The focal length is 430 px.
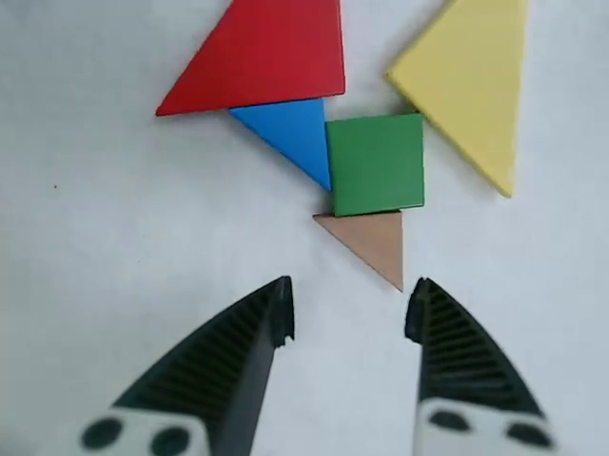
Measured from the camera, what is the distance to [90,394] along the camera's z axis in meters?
0.199

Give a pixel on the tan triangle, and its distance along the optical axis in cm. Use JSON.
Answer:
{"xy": [371, 242], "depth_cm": 16.4}

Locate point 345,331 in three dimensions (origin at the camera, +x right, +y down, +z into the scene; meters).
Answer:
(0.013, 0.044, 0.183)

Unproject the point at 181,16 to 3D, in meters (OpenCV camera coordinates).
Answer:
(-0.045, -0.072, 0.146)

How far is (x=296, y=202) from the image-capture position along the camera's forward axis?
165 millimetres

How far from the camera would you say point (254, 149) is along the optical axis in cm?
15.8

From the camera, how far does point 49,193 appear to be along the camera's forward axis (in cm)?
16.0

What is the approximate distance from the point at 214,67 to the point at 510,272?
14.3 centimetres

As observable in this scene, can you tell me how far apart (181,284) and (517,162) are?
143 millimetres

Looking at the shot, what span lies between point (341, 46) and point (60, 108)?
10.1 centimetres

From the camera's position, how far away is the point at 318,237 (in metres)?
0.169

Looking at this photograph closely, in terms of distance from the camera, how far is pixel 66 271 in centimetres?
17.6

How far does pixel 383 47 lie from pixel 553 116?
0.071 meters

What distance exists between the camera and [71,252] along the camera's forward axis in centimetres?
17.2

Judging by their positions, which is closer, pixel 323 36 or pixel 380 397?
pixel 323 36

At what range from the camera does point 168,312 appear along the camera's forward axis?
0.593 ft
